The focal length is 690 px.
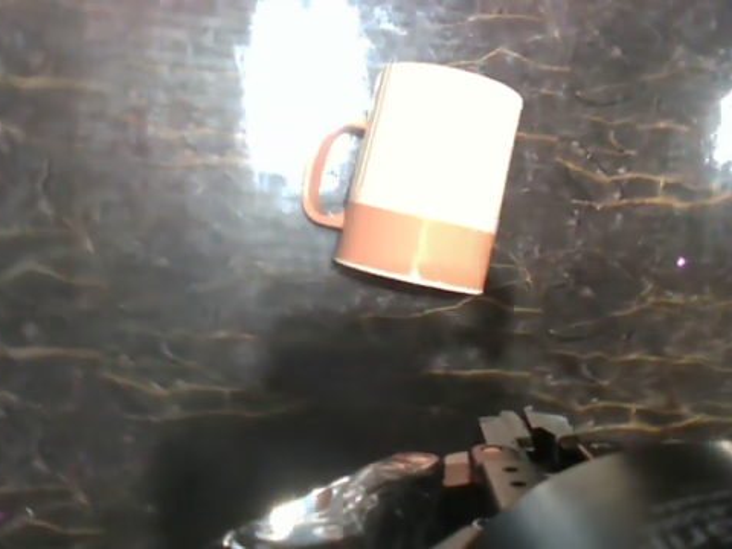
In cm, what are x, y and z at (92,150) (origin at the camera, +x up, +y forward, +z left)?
(6.9, 39.3, 15.1)

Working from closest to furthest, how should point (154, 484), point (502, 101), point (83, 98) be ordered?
point (502, 101)
point (83, 98)
point (154, 484)

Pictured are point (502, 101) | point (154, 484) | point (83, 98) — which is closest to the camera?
point (502, 101)

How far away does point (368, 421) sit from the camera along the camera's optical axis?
16.73 inches

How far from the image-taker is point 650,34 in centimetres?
41.2

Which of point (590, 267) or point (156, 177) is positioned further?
point (590, 267)

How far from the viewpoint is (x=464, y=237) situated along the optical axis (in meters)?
0.342

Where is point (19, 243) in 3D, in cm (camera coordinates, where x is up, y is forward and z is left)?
(1.7, 39.6, 19.2)

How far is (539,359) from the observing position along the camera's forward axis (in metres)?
0.431

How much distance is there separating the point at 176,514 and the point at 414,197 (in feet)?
0.797

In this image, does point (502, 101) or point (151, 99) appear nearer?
point (502, 101)

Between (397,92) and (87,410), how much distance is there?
254 mm

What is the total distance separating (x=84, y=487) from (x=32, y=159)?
190 millimetres

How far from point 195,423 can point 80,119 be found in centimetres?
18.4

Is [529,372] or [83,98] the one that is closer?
[83,98]

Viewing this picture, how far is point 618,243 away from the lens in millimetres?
427

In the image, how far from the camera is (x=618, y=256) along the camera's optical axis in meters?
0.428

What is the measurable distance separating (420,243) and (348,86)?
0.386 ft

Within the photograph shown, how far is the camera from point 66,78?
38.8 cm

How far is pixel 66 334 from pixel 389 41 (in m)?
0.249

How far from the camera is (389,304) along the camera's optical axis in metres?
0.418

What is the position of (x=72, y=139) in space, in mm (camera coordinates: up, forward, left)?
(74, 392, 161)

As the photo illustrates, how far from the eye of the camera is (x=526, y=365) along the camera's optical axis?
16.96 inches
